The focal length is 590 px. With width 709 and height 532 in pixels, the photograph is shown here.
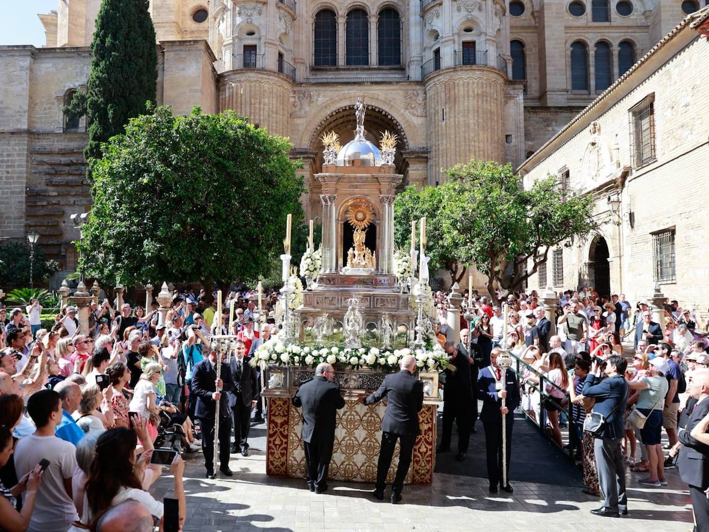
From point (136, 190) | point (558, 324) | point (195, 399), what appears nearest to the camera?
point (195, 399)

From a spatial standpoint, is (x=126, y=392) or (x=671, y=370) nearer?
(x=126, y=392)

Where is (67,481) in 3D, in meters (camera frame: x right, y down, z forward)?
(-1.89, 1.42, 3.80)

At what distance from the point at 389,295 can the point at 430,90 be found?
95.8 feet

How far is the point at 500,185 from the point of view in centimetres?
2578

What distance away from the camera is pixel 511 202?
23.8 meters

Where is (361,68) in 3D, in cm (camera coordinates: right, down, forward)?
(48, -1346, 4021)

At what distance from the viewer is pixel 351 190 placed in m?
11.0

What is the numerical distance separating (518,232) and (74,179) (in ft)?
81.6

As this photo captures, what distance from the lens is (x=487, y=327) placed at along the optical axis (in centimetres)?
1375

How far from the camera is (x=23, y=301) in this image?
915 inches

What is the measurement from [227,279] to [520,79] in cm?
3125

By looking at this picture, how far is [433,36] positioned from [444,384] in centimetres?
3331

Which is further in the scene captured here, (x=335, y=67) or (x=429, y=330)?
(x=335, y=67)

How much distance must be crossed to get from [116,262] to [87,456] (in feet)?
66.0

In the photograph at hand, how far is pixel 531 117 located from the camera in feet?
133

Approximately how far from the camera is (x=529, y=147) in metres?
40.7

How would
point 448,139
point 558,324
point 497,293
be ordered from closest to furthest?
1. point 558,324
2. point 497,293
3. point 448,139

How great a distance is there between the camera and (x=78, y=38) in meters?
40.6

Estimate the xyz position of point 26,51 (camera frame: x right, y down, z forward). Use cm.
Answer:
(-1933, -1265, 3393)

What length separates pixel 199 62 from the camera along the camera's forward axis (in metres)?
33.2

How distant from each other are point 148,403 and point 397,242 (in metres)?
26.0

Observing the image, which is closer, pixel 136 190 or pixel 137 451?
pixel 137 451
